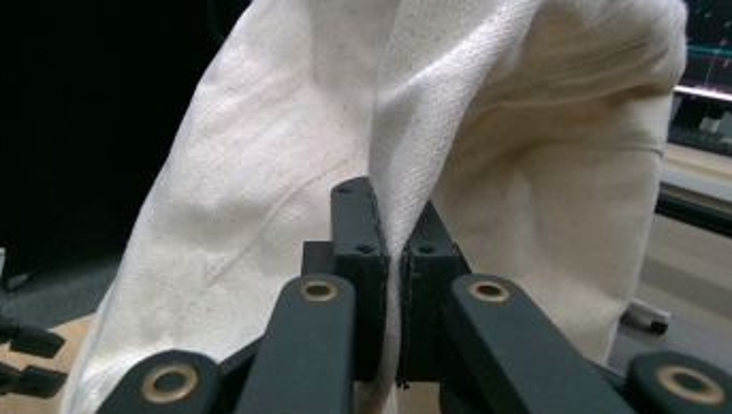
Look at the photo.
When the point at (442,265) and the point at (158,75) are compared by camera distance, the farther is the point at (158,75).
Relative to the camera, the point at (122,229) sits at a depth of 1.49 m.
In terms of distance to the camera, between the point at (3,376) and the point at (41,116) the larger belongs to the point at (41,116).
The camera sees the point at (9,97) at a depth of 1.07 m.
